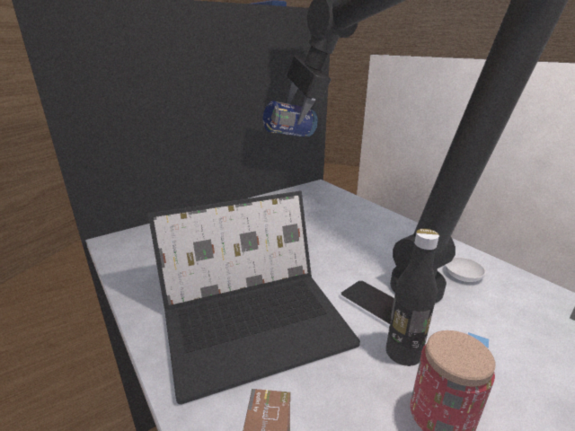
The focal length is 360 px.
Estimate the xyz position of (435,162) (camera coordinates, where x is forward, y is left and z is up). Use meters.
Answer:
(1.205, -0.499, 0.177)

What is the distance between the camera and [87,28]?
78.6 centimetres

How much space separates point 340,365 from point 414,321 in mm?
144

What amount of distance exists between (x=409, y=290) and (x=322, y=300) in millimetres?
223

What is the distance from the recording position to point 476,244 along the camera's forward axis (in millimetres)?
1156

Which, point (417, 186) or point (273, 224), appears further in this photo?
point (417, 186)

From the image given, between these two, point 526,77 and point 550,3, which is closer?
point 550,3

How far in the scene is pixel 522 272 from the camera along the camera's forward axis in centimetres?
82.3

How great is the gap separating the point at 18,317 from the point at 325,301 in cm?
190.9

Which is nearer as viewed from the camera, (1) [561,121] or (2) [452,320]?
(2) [452,320]

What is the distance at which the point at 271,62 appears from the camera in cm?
107.2

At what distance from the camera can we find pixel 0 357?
5.331ft

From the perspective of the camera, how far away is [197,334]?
0.628 meters

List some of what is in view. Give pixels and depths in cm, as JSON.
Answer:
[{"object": "jar", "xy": [452, 382], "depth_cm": 42.9}, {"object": "laptop", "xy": [241, 294], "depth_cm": 73.0}, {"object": "bottle", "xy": [413, 303], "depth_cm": 53.0}]

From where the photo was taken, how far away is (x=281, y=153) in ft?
3.988

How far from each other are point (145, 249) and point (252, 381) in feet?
1.634

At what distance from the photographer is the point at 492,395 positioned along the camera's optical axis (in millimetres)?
537

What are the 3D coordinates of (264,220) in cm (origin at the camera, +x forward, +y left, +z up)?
(73.8, 4.7, -1.0)
